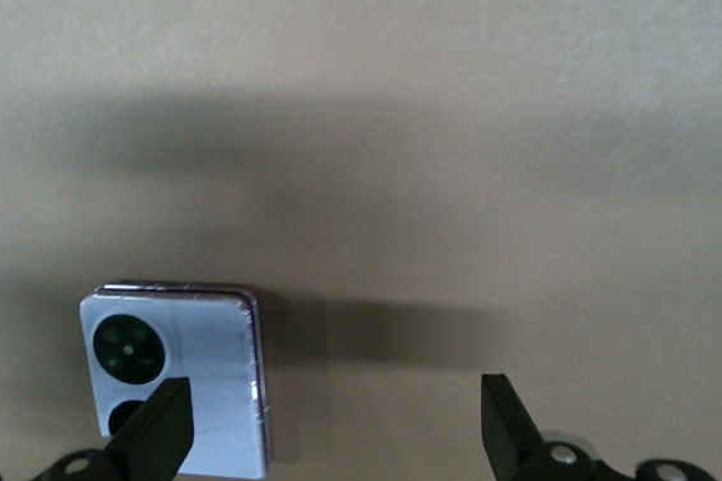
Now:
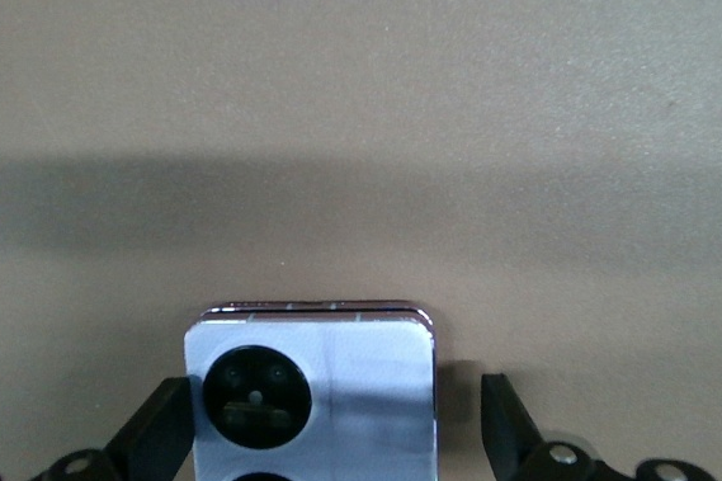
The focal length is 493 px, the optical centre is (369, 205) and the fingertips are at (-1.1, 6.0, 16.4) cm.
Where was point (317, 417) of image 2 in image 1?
[170, 365]
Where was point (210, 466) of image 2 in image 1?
[102, 395]
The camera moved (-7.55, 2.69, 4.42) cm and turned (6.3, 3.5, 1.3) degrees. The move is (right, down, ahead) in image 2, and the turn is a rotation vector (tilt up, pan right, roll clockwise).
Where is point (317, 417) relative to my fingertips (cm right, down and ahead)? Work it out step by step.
Same point in image 1: (170, 365)
Lens distortion: small
Corrected for the turn = (170, 365) rotated by (-6.3, -3.5, -1.3) degrees = (129, 438)
Shift in x = 129 - 317 = -188 px
Pixels from centre = 129 - 369 = -240 px
Depth = (focal length * move right - pixels from centre * move ahead) / shift = (493 * (-7.55) - (-240) * 4.42) / (-188) = (-3722.15 - (-1060.8)) / (-188) = -2661.35 / (-188) = 14.2 cm
Right of the camera = (x - centre x) * depth / focal length = (317 - 369) * 14.2 / 493 = -1.5 cm
Down from the camera = (y - centre y) * depth / focal length = (417 - 205) * 14.2 / 493 = 6.1 cm
Offset = (right, down, depth) - fingertips = (-1.5, 6.1, 14.2) - (-1.1, 6.0, 16.4) = (-0.4, 0.1, -2.2) cm
Between the fingers? yes
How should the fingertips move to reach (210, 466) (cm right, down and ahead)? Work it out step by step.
Same point in image 1: (102, 395)
Lens distortion: small
Corrected for the turn = (102, 395) rotated by (-6.3, -3.5, -1.3) degrees = (52, 476)
Shift in x = 52 - 210 = -158 px
Pixels from centre = 52 - 369 = -317 px
Depth = (focal length * move right - pixels from centre * move ahead) / shift = (493 * (-7.55) - (-317) * 4.42) / (-158) = (-3722.15 - (-1401.14)) / (-158) = -2321.01 / (-158) = 14.7 cm
Right of the camera = (x - centre x) * depth / focal length = (210 - 369) * 14.7 / 493 = -4.7 cm
Down from the camera = (y - centre y) * depth / focal length = (466 - 205) * 14.7 / 493 = 7.8 cm
Offset = (right, down, depth) - fingertips = (-4.7, 7.8, 14.7) - (-1.1, 6.0, 16.4) = (-3.6, 1.8, -1.7) cm
Between the fingers? maybe
